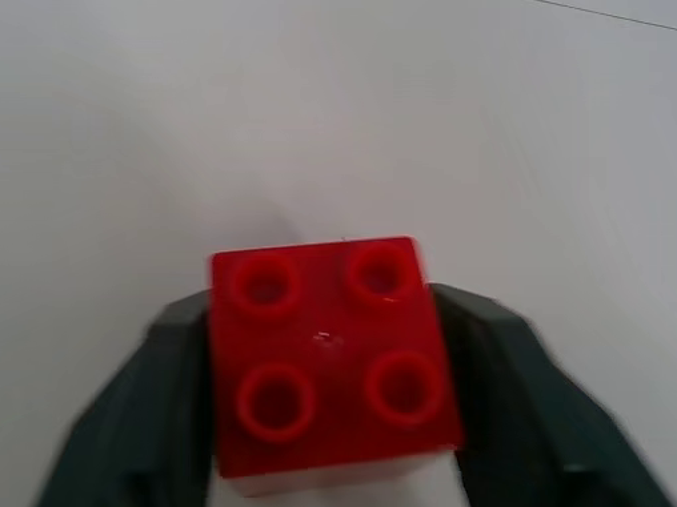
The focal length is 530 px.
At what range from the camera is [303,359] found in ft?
0.242

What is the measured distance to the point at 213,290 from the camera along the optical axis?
0.250ft

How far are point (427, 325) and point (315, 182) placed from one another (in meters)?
0.062

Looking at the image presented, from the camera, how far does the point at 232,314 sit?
7.5cm

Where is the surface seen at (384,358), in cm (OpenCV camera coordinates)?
(0.6, 1.4, 7.2)

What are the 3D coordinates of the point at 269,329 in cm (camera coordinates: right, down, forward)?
(-1.0, 1.1, 7.5)

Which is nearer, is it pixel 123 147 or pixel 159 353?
pixel 159 353

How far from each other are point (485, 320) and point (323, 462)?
0.099 ft

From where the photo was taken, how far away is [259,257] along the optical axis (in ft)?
0.252

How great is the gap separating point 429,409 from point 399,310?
0.015 meters

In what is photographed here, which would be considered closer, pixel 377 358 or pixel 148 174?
pixel 377 358

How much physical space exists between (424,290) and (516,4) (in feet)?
0.459

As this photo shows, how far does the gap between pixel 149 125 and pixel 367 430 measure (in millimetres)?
95

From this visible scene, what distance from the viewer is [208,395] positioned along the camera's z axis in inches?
3.05

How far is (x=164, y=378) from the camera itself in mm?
63

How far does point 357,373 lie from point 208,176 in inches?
2.80

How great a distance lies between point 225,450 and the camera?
0.071m

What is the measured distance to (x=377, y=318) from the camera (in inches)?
3.04

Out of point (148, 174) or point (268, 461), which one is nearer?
point (268, 461)

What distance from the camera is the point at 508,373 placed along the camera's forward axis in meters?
0.068

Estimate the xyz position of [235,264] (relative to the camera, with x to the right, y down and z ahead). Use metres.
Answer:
(-0.015, 0.002, 0.076)
